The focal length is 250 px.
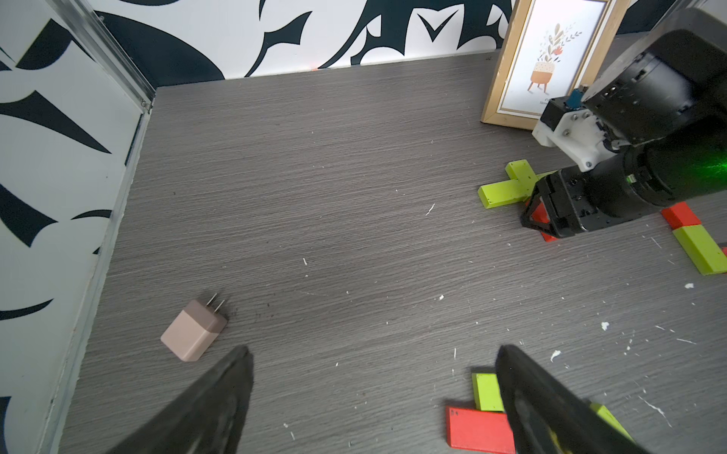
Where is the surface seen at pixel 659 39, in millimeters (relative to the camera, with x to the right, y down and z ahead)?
(186, -108, 162)

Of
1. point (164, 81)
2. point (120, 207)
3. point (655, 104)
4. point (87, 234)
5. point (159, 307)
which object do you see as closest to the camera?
point (655, 104)

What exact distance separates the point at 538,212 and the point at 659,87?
18.0 cm

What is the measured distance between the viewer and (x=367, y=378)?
0.893ft

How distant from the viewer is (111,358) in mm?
280

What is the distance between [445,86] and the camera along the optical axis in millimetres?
494

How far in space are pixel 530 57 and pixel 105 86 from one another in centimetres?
69.7

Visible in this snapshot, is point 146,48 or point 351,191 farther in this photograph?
point 146,48

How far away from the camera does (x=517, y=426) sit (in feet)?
0.27

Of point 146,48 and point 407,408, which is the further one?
point 146,48

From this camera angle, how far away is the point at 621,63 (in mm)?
183

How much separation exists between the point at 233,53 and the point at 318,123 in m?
0.22

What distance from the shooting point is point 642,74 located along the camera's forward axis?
0.17 m

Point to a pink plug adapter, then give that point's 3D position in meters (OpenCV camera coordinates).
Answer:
[192,333], at (-0.188, 0.114, 0.268)

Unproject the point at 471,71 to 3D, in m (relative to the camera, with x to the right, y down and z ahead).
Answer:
(0.206, -0.280, 0.516)

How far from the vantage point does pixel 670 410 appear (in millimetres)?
261

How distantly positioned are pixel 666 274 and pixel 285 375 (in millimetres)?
483

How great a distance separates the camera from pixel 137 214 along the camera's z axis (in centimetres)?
36.5
